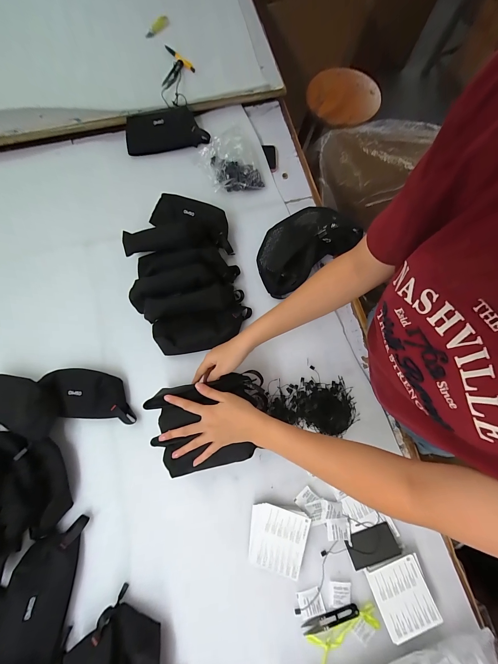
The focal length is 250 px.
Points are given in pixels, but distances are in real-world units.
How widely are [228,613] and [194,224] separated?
0.77 m

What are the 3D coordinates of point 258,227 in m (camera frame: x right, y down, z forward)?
(0.023, -0.254, 0.616)

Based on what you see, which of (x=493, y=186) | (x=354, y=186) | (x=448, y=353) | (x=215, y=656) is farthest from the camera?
(x=354, y=186)

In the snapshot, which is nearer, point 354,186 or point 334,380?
point 334,380

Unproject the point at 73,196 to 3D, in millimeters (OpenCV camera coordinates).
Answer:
(-503, -386, 727)

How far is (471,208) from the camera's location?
0.644 ft

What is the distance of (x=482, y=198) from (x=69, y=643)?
826 mm

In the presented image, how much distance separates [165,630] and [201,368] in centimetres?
46.3

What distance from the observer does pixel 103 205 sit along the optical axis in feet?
2.50

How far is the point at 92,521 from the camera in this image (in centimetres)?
49.3

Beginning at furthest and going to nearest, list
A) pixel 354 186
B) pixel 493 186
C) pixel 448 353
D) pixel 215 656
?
pixel 354 186, pixel 215 656, pixel 448 353, pixel 493 186

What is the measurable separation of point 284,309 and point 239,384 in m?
0.17

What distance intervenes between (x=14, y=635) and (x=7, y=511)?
0.19 meters

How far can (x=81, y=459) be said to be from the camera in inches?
20.20

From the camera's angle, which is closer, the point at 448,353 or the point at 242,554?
the point at 448,353

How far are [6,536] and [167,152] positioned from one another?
849 mm

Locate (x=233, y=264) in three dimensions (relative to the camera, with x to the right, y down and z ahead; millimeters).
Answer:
(-37, -159, 603)

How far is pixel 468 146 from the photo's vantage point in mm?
191

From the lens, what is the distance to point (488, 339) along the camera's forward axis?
0.20 meters

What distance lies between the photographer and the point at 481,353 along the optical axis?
0.687ft

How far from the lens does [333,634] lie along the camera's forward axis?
44.4 centimetres

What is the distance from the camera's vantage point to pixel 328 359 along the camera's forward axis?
22.22 inches
